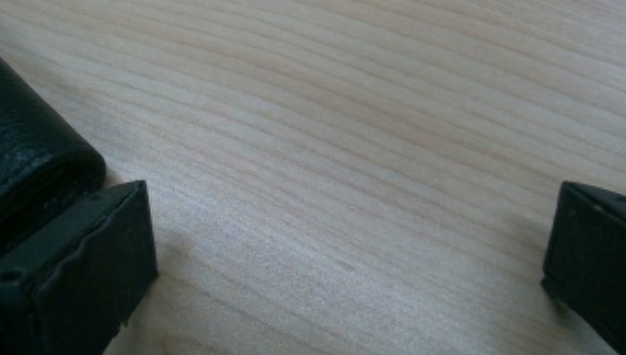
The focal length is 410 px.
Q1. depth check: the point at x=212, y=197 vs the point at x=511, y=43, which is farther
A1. The point at x=511, y=43

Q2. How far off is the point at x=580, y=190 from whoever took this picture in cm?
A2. About 7.5 cm

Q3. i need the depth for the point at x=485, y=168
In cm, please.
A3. About 10.7 cm

